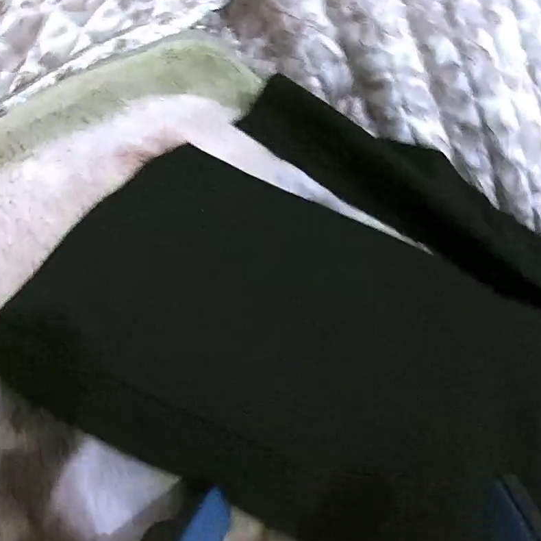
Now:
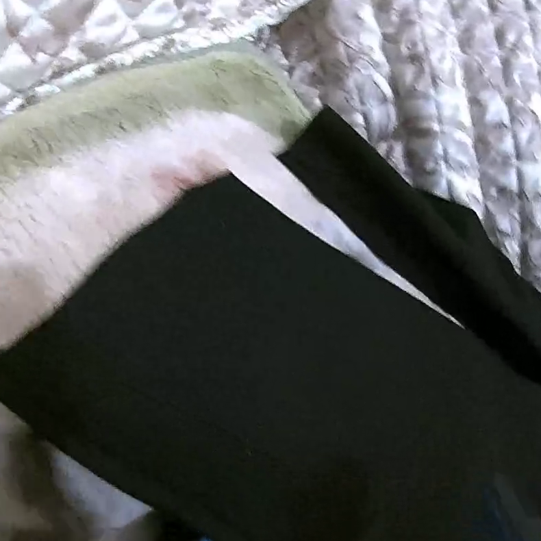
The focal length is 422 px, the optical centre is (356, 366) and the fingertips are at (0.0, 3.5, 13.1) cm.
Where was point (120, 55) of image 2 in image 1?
[76, 61]
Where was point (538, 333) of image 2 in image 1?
[525, 262]
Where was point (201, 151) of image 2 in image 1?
[161, 129]
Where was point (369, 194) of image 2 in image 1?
[331, 148]
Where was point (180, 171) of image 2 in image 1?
[142, 148]
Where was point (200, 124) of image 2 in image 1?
[158, 107]
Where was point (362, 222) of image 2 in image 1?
[325, 172]
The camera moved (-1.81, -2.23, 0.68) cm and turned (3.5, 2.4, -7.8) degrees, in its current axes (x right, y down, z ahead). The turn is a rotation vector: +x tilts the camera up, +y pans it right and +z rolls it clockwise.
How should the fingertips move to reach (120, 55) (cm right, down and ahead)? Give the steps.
Match in image 1: (76, 61)
Lens distortion: too large to triangulate
Estimated depth ≈ 15.1 cm
Right of the camera ≈ -12.6 cm
Down from the camera ≈ -16.6 cm
From the fingertips = (right, down, depth) − fingertips = (-12.6, -16.6, 15.1) − (0.0, 3.5, 13.1) = (-12.6, -20.1, 2.0) cm
Is that point where the fingertips would close? no
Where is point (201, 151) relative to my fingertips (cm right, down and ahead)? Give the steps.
Match in image 1: (161, 129)
Lens distortion: too large to triangulate
Estimated depth ≈ 17.3 cm
Right of the camera ≈ -7.4 cm
Down from the camera ≈ -10.3 cm
From the fingertips = (right, down, depth) − fingertips = (-7.4, -10.3, 17.3) − (0.0, 3.5, 13.1) = (-7.4, -13.8, 4.2) cm
Is that point where the fingertips would close? no
